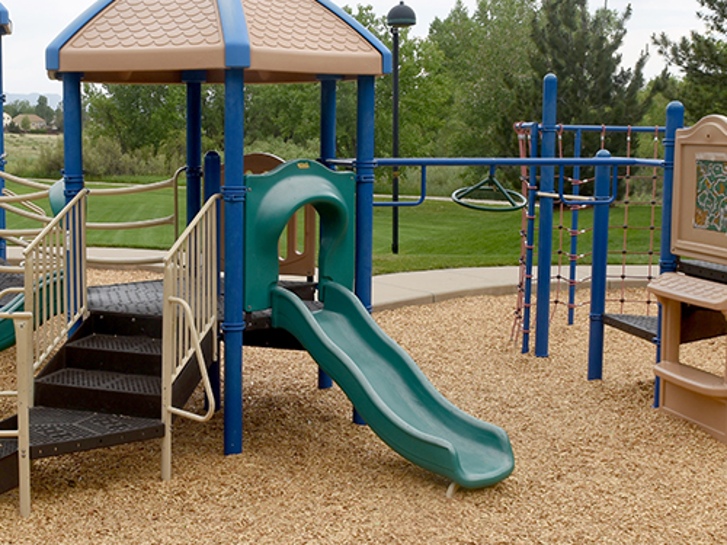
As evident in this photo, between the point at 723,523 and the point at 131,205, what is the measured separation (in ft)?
72.6

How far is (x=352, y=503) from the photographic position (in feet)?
19.2

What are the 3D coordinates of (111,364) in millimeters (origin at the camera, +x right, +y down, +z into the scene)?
(-1584, 575, 6598)

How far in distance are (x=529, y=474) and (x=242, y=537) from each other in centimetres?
199

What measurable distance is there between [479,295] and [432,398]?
6686mm

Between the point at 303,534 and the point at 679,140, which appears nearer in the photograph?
the point at 303,534

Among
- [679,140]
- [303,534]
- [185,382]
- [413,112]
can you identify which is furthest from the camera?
[413,112]

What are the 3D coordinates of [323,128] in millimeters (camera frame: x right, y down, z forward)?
(-312, -1112, 8175)

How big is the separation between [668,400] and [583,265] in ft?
24.9

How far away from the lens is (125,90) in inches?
2062

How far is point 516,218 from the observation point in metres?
26.4

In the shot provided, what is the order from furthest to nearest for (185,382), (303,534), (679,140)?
(679,140), (185,382), (303,534)

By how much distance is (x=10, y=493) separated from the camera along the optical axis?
5860 mm

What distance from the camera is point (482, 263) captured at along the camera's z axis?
51.5 ft

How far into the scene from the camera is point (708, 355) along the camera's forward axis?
34.5 ft

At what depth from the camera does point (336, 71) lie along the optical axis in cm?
689

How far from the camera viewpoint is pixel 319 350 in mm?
6616

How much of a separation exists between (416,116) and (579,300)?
1113 inches

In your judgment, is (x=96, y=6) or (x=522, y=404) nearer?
(x=96, y=6)

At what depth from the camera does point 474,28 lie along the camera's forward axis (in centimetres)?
5429

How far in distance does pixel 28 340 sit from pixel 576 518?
307 cm

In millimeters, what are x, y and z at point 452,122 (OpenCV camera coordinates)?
(3780, -6389, 45486)
